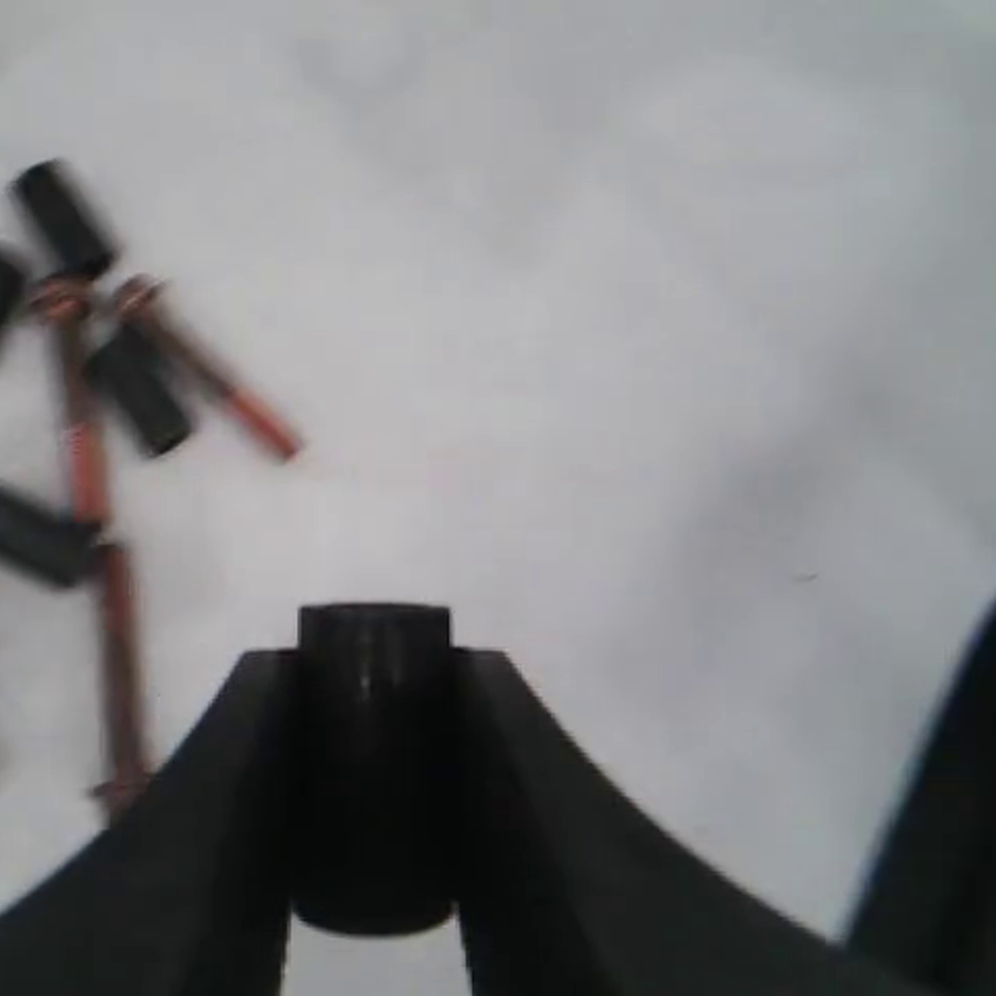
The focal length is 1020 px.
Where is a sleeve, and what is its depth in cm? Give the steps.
Pixel: (377, 799)
Opposite edges: (369, 937), (377, 604)
Size in the image = √((377 - 369)² + (937 - 604)²) = 333 px
Actual size ≈ 3.2 cm
Depth = focal length · actual size / size in the image = 1020 · 3.2 / 333 = 9.8 cm
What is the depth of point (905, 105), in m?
0.454
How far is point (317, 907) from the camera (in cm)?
10.3
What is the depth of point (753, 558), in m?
0.356
